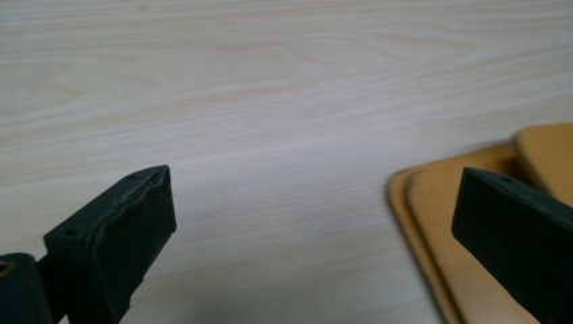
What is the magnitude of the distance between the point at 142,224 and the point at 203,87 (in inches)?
4.21

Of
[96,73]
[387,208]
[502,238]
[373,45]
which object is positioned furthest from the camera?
[373,45]

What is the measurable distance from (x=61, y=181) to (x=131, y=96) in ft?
0.17

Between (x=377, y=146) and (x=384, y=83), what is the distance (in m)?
0.04

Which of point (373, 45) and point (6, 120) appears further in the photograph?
point (373, 45)

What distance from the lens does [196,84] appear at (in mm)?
161

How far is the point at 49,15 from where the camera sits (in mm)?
177

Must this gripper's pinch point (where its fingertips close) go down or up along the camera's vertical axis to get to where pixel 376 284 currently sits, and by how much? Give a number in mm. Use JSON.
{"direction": "down", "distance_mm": 42}

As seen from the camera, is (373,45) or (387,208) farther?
(373,45)

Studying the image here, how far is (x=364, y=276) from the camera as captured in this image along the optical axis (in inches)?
4.75

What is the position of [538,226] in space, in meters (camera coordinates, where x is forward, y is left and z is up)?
(0.062, -0.054, -0.014)

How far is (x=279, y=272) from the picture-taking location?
0.392 feet

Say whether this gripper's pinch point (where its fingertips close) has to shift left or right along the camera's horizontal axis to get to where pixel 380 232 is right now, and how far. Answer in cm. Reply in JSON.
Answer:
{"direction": "right", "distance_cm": 3.2}

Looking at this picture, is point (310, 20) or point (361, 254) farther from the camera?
point (310, 20)

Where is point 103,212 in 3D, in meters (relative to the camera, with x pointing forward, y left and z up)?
(0.061, 0.038, -0.011)

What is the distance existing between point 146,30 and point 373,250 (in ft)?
0.58

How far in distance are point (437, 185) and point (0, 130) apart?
0.680 feet

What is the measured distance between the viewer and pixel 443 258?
118mm

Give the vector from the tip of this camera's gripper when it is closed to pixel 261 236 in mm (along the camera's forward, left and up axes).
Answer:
(12, 20, -25)

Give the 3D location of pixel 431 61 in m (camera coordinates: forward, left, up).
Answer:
(0.184, -0.091, 0.064)

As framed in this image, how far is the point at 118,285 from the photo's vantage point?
0.201 feet

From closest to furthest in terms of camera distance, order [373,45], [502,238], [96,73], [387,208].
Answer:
[502,238] → [387,208] → [96,73] → [373,45]

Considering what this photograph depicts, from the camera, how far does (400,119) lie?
0.526ft

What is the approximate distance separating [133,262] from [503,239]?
88 mm

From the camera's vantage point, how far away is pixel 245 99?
0.16 meters

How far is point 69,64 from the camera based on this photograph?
0.16 meters

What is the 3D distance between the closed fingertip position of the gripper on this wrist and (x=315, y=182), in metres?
0.03
